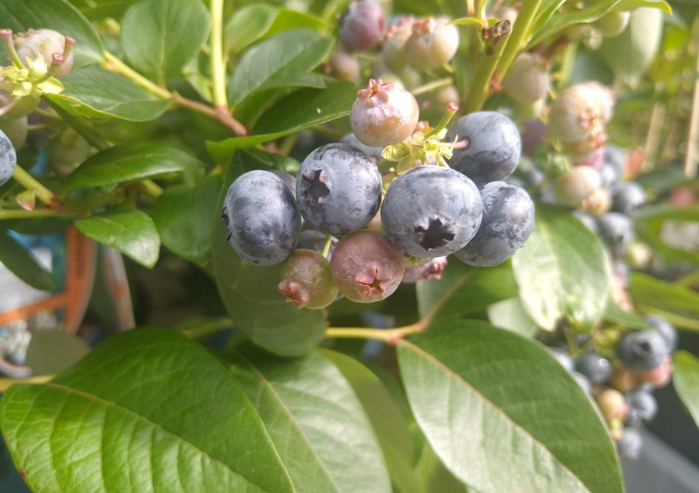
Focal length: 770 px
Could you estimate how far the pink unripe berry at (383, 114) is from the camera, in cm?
around 12.1 centimetres
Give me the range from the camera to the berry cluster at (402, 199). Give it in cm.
around 11.7 centimetres
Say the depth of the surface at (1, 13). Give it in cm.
around 14.5 centimetres
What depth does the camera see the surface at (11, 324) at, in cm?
around 21.0 centimetres
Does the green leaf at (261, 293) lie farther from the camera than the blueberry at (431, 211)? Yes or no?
yes
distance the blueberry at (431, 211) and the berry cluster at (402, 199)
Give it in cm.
around 0.5 centimetres
